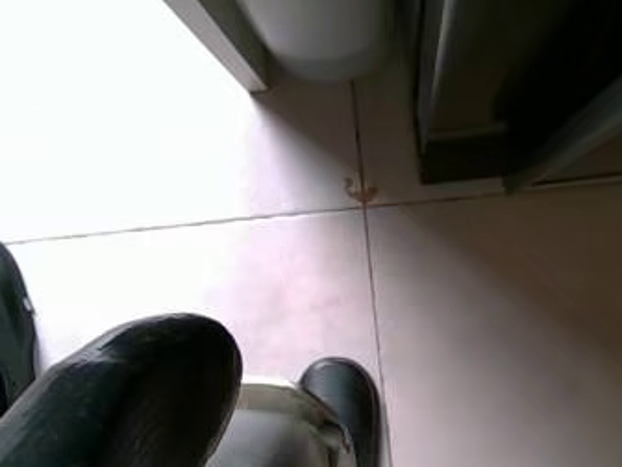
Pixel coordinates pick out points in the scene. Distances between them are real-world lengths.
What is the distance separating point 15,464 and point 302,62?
540mm

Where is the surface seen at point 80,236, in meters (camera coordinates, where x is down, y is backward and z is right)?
(0.003, -0.662, -0.193)

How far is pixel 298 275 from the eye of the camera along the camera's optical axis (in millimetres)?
632

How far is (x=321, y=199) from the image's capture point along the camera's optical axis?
62.9cm

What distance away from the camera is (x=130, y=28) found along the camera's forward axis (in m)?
0.66

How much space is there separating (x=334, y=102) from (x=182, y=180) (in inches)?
5.64

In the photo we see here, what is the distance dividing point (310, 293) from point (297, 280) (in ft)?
0.05

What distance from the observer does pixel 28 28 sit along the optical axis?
2.220 feet

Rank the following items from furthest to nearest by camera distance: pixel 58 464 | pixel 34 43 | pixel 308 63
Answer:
pixel 34 43 > pixel 308 63 > pixel 58 464

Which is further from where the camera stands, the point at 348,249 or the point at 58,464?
the point at 348,249

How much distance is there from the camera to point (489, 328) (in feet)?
1.99

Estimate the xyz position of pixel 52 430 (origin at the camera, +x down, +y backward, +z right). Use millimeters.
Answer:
(17, -68, -23)

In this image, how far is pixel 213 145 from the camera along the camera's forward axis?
25.46 inches

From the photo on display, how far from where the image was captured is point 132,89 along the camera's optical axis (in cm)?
65.9

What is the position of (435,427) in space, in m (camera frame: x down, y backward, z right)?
(0.161, -0.610, 0.104)

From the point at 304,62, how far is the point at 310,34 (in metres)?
0.06

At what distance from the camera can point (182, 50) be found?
2.146 feet

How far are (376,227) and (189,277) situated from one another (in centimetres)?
16.3

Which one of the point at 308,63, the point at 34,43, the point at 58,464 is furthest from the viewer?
the point at 34,43

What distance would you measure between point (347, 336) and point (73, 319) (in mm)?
233

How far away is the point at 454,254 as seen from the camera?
2.006 ft
